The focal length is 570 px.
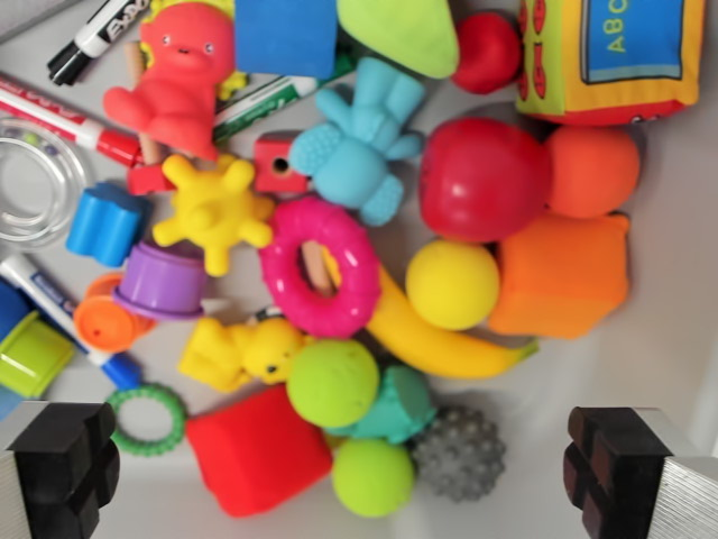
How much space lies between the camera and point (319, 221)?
0.34 metres

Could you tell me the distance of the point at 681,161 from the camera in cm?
33.6

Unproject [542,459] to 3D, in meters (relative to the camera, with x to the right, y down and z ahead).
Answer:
(0.138, 0.148, 0.450)

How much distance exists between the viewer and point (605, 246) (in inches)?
14.63

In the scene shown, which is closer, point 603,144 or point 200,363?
point 603,144

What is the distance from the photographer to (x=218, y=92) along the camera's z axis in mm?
347

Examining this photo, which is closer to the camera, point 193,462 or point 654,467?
point 654,467

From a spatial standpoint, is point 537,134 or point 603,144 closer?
point 603,144

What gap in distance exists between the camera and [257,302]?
414 mm

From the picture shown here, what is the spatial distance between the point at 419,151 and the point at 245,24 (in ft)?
0.43

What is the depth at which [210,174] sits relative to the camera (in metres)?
0.34

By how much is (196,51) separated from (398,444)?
291 mm

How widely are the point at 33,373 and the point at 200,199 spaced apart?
17.0cm

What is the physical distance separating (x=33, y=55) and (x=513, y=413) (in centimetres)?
41.5

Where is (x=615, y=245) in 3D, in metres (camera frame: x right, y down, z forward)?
(0.162, -0.017, 0.373)

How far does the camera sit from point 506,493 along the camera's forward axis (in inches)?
17.50

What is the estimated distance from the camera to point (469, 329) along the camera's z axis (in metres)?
0.42

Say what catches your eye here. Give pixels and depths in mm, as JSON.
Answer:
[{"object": "black marker", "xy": [95, 34], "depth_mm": 329}, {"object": "red apple", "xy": [482, 176], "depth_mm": 320}, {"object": "bin", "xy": [673, 337], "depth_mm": 343}, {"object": "yellow spiky toy", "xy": [213, 211], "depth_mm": 337}, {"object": "red marker", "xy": [62, 118], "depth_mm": 346}, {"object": "yellow banana", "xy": [443, 343], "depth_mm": 393}]
